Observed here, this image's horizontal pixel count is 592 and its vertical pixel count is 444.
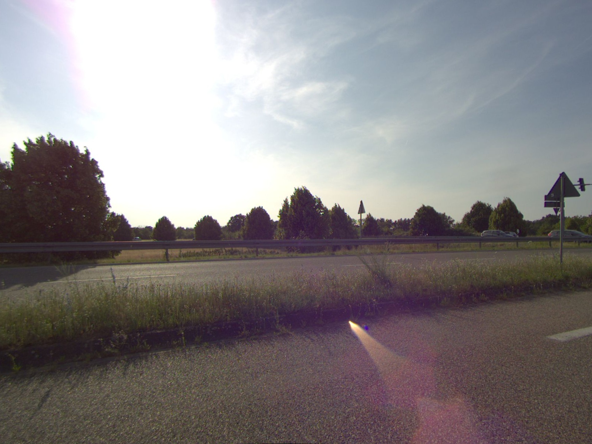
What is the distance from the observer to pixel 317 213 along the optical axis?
2834cm

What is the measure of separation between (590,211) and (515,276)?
68249 millimetres

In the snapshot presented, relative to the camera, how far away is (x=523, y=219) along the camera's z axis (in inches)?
2734

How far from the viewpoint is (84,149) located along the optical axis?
55.8ft

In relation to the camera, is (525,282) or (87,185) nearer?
(525,282)

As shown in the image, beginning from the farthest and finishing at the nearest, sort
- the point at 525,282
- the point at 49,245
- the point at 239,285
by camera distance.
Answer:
the point at 49,245
the point at 525,282
the point at 239,285

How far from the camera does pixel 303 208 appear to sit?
1109 inches

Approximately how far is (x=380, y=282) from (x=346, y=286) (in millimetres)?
1213

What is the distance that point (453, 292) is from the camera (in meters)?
7.35

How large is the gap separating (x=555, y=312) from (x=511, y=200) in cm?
7426

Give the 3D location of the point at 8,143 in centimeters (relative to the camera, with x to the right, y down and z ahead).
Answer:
(-1201, -316, 1499)

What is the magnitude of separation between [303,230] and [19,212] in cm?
1747

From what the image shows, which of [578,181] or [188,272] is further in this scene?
[578,181]

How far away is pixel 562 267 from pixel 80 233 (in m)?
17.5

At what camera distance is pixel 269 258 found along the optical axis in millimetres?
14251

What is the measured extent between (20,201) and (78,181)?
7.64ft

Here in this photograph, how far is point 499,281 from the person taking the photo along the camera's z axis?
8299 millimetres

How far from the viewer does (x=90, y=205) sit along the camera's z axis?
52.0 feet

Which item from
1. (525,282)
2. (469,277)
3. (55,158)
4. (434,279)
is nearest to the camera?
(434,279)

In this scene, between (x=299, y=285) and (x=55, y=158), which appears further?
(x=55, y=158)

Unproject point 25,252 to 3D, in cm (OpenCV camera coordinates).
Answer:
(-1107, 121, 1467)

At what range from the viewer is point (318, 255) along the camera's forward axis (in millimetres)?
15501

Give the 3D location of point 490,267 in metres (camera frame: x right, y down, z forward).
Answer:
(4.83, 1.08, 9.15)
